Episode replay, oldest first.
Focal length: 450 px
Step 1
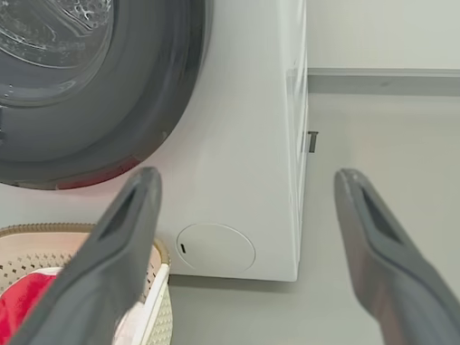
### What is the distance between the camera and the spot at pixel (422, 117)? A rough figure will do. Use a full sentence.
In camera coordinates, the spot at pixel (422, 117) has a depth of 98 centimeters.

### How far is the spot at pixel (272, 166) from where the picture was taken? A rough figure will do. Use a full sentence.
Seen from the camera, the spot at pixel (272, 166) lies at a depth of 50 centimeters.

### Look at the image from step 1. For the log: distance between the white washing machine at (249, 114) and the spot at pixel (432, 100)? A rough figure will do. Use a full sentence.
The straight-line distance between the white washing machine at (249, 114) and the spot at pixel (432, 100) is 74 centimeters.

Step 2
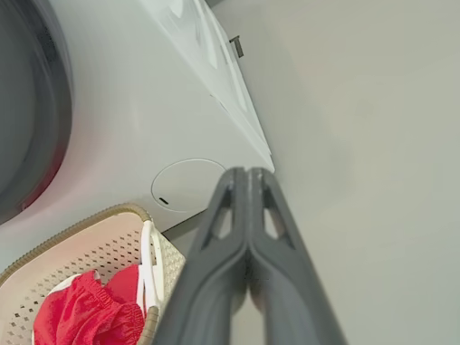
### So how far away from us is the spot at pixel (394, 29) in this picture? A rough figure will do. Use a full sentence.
The spot at pixel (394, 29) is at a depth of 73 centimeters.

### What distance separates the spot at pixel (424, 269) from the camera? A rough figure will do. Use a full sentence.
From the look of it, the spot at pixel (424, 269) is 48 centimeters from the camera.

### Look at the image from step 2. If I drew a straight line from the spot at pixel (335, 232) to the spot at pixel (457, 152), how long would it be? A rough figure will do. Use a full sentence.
Measured point to point, the spot at pixel (335, 232) and the spot at pixel (457, 152) are 18 centimeters apart.

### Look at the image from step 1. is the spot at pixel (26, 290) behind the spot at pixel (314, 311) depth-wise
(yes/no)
no

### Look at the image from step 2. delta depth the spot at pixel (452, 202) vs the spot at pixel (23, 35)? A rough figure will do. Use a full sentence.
The camera's distance to the spot at pixel (452, 202) is greater than its distance to the spot at pixel (23, 35) by 13 centimeters.

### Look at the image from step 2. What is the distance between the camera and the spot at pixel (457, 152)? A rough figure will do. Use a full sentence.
The distance between the lens and the spot at pixel (457, 152) is 54 centimeters.

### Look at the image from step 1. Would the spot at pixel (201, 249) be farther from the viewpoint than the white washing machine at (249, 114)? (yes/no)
yes

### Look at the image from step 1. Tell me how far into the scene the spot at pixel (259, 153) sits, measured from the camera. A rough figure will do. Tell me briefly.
The spot at pixel (259, 153) sits 49 centimeters from the camera.

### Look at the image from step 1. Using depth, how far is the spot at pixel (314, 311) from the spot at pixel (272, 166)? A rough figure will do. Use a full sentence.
The Euclidean distance from the spot at pixel (314, 311) to the spot at pixel (272, 166) measures 23 centimeters.

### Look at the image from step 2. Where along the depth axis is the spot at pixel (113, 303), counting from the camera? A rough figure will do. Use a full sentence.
The spot at pixel (113, 303) lies at roughly 54 centimeters from the camera.

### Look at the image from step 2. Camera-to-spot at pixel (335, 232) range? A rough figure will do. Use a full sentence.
The camera depth at the spot at pixel (335, 232) is 56 centimeters.

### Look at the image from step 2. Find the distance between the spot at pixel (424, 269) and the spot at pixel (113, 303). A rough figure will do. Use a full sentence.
Between the spot at pixel (424, 269) and the spot at pixel (113, 303), the distance is 36 centimeters.

